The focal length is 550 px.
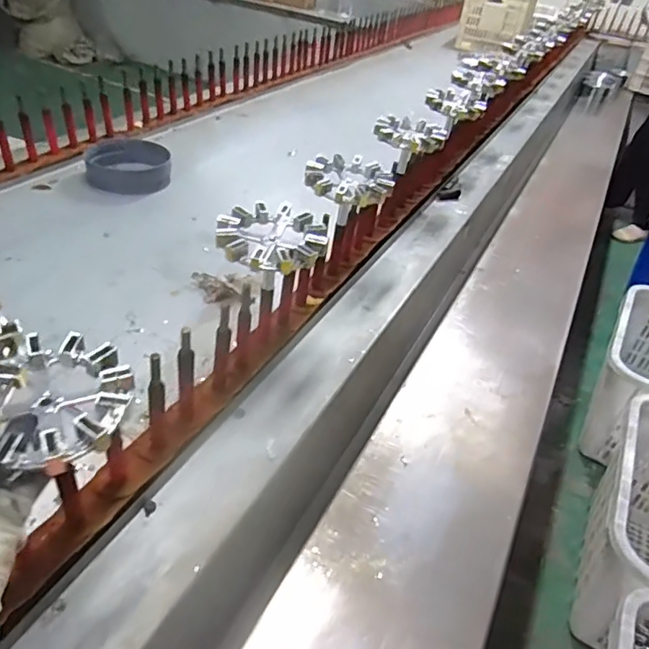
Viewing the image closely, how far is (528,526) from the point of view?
166.0 centimetres

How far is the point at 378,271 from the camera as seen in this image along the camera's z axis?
3.041 ft

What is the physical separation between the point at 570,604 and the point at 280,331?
42.70 inches

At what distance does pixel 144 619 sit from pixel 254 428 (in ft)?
0.736

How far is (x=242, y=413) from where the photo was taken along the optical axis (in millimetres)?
650

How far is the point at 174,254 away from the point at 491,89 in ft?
2.639

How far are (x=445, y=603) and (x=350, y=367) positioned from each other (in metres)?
0.321

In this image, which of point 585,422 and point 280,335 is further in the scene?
point 585,422

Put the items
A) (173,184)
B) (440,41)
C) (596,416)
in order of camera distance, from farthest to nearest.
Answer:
(440,41) → (596,416) → (173,184)

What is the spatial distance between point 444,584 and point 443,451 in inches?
8.42

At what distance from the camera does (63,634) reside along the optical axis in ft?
1.483

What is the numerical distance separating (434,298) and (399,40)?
60.14 inches

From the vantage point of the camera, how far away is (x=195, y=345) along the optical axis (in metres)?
0.753

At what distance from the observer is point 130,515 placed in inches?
21.13

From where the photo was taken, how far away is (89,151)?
1091 millimetres

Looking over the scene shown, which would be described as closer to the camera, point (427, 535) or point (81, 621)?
point (81, 621)

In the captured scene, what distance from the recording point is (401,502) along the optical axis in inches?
31.36

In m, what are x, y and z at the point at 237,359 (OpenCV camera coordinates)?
(-0.110, 0.044, 0.690)

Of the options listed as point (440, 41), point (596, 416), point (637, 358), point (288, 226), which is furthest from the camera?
point (440, 41)

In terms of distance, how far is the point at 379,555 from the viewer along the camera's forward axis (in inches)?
28.80

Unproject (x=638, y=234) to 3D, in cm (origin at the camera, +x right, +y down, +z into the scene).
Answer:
(144.2, -41.2, 250.9)

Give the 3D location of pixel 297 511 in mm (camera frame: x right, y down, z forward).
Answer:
(-36, 250, 731)

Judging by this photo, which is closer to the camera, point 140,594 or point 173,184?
point 140,594
